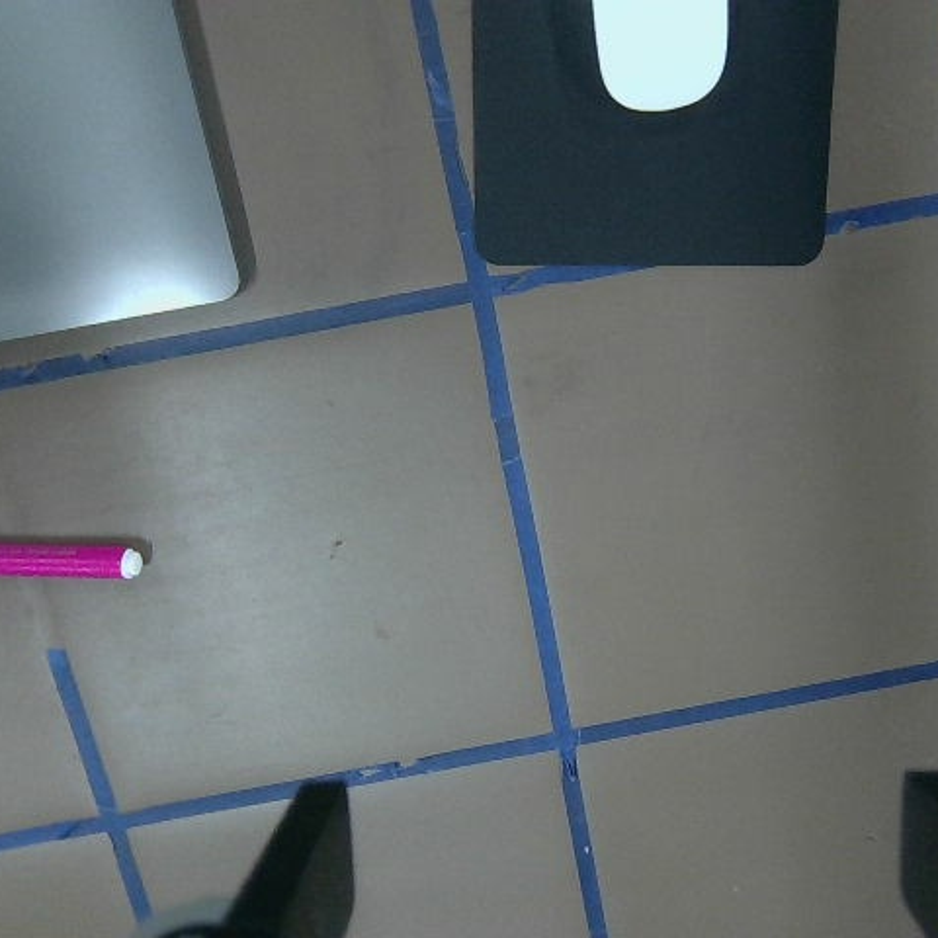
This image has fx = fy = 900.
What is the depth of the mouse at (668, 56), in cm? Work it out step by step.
Physical span ≈ 5.5 cm
Opposite edges: (598, 56), (725, 56)
Span in the image = 725 - 598 = 127 px
Depth = focal length × physical span / span in the image = 900 × 5.5 / 127 = 39.0 cm
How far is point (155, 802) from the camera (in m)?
0.48
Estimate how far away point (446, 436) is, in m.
0.45
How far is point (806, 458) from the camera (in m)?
0.46
